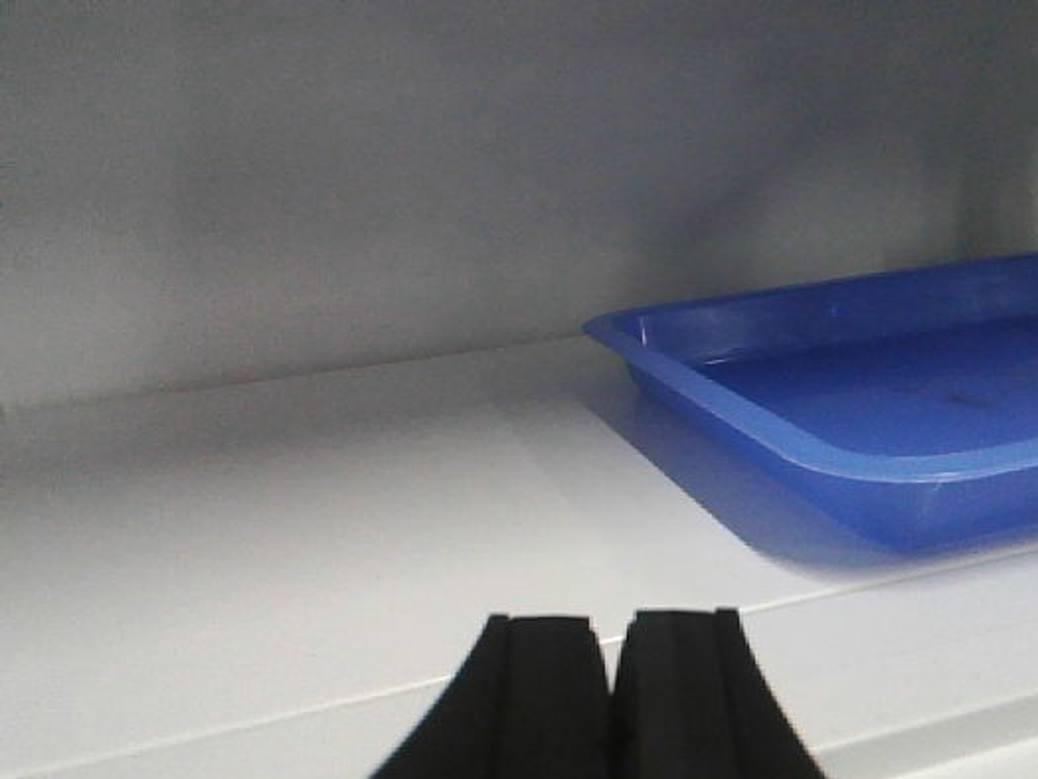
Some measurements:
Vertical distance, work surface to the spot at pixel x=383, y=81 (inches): 5.9
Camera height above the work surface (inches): 4.7
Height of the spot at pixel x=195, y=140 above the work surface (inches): 5.0
